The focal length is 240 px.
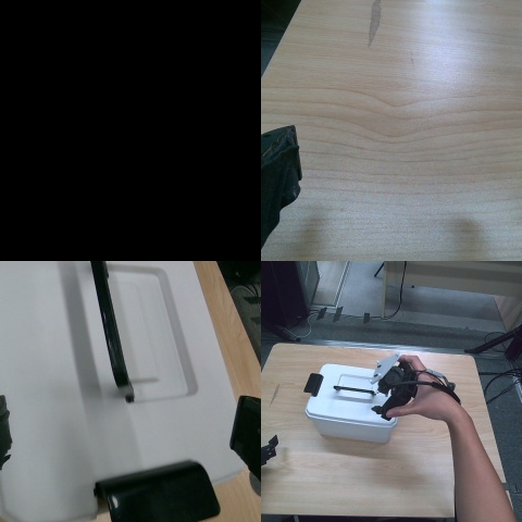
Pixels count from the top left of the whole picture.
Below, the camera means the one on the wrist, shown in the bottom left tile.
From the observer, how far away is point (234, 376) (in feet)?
1.305

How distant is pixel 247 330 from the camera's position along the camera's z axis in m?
1.386

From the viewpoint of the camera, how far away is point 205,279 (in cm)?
43.4

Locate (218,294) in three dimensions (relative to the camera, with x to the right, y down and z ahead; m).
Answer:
(0.152, -0.171, 0.436)

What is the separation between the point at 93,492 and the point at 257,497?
30.6 centimetres

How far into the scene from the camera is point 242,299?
1434mm

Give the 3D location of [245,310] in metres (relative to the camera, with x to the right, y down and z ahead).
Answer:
(0.640, -0.458, 1.418)

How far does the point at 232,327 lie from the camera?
0.426m

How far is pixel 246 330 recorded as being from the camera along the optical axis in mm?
1384

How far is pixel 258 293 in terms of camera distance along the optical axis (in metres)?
1.501

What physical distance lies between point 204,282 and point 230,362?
0.497ft

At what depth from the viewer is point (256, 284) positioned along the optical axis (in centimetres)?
151.2

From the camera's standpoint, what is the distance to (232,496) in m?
0.339

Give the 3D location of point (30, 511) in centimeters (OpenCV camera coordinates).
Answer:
(-5.5, 6.7, 12.4)
